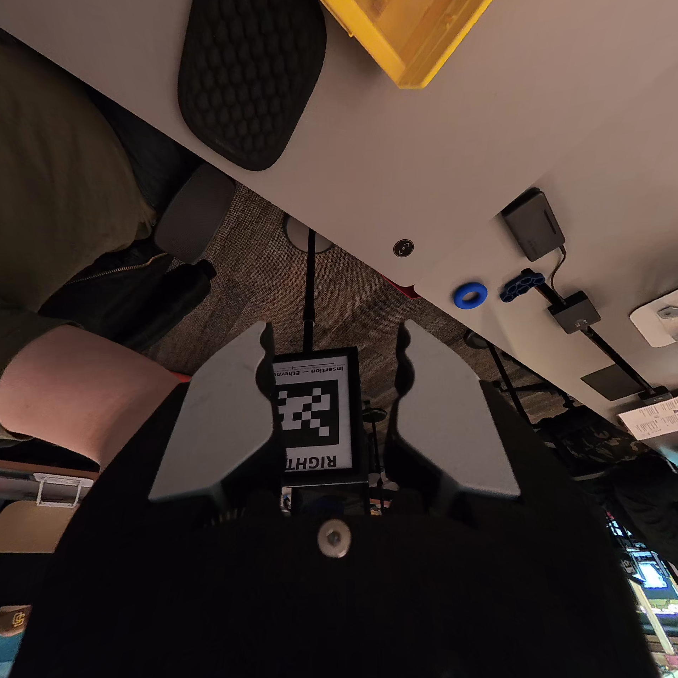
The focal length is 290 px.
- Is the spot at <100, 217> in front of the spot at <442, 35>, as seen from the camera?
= nope
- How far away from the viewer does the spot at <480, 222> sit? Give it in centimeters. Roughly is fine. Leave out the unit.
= 46
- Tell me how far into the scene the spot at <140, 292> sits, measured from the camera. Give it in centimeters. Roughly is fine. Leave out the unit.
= 65
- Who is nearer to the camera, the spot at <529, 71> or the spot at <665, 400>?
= spot at <529, 71>
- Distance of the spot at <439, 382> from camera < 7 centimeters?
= nope
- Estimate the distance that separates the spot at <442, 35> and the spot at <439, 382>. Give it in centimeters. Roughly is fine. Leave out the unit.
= 33
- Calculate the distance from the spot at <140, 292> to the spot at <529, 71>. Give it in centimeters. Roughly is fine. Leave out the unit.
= 77
